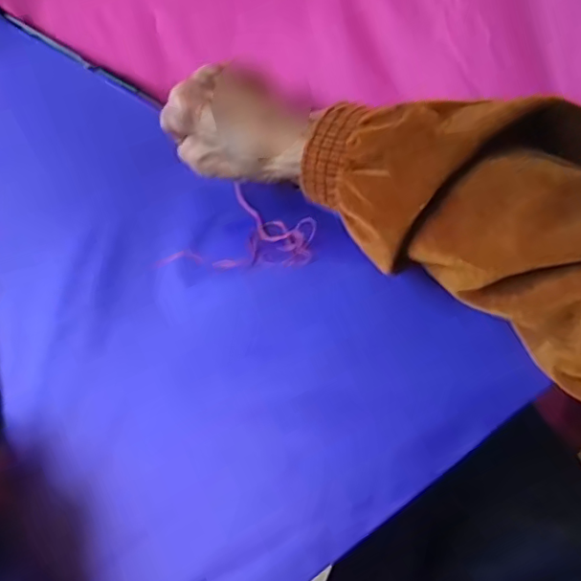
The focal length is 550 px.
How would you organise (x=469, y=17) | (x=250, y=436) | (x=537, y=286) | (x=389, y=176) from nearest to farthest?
(x=537, y=286) < (x=389, y=176) < (x=250, y=436) < (x=469, y=17)

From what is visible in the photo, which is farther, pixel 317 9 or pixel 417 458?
pixel 317 9

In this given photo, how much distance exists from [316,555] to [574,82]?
295mm

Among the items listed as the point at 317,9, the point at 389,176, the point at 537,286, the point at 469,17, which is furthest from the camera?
the point at 317,9

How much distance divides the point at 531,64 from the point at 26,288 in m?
0.355

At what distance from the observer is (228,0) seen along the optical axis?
402 mm

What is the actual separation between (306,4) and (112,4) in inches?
5.82

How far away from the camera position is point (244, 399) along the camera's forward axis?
0.326 metres

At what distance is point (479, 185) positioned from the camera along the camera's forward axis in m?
0.258

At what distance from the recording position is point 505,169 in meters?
0.255

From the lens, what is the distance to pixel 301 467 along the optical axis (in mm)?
294

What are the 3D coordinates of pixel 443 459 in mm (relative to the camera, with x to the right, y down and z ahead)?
(77, 85, 276)

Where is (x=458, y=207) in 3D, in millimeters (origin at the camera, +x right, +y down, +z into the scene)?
(81, -40, 263)

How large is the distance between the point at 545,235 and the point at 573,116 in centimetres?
7.9

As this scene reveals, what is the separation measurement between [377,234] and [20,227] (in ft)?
0.836

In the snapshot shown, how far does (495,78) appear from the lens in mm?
341

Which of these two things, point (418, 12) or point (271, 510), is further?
point (418, 12)

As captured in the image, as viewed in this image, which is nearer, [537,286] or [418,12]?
[537,286]

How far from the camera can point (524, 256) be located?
0.780 feet

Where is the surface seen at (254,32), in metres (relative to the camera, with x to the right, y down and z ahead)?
(-0.026, -0.187, 0.398)

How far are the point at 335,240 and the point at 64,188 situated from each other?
197mm

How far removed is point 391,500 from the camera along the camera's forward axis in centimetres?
27.2

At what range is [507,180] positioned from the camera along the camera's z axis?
25.3 centimetres
